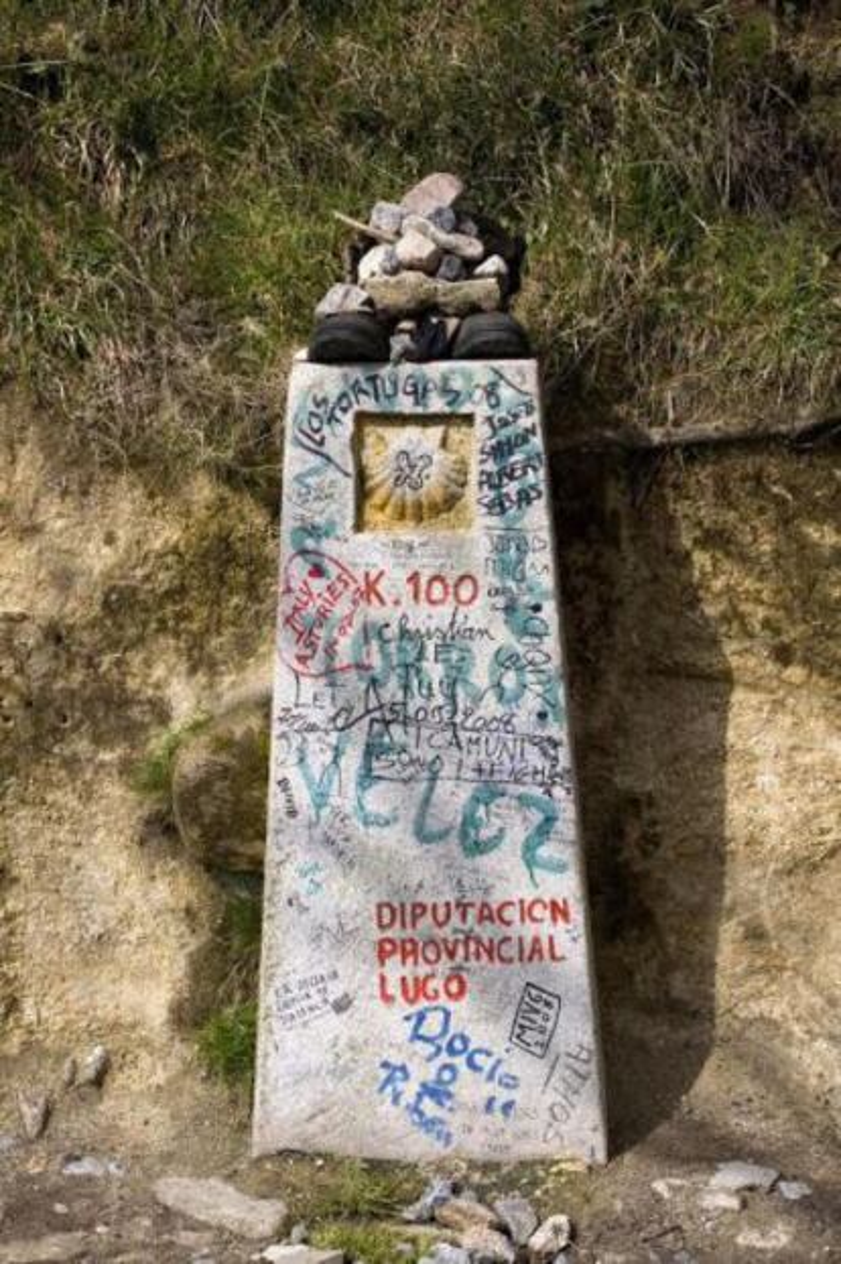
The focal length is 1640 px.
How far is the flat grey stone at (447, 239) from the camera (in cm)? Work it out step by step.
Edges: (402, 223), (484, 253)
True size ≈ 28.2 cm
Size in the image = √((484 - 402)² + (253 - 223)²) = 87 px
Distance = focal length × true size / size in the image = 1640 × 28.2 / 87 = 531.6 cm
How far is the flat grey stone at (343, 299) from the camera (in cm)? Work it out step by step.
Edges: (314, 313), (372, 308)
True size ≈ 18.4 cm
Size in the image = √((372 - 314)² + (313 - 308)²) = 58 px
Distance = focal length × true size / size in the image = 1640 × 18.4 / 58 = 520.3 cm
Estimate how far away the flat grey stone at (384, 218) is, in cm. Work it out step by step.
Edges: (386, 201), (386, 239)
True size ≈ 12.7 cm
Size in the image = 239 - 201 = 38 px
Distance = focal length × true size / size in the image = 1640 × 12.7 / 38 = 548.1 cm
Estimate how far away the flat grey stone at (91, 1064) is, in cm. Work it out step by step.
Edges: (96, 1045), (96, 1089)
True size ≈ 14.2 cm
Size in the image = 1089 - 1045 = 44 px
Distance = focal length × true size / size in the image = 1640 × 14.2 / 44 = 529.3 cm
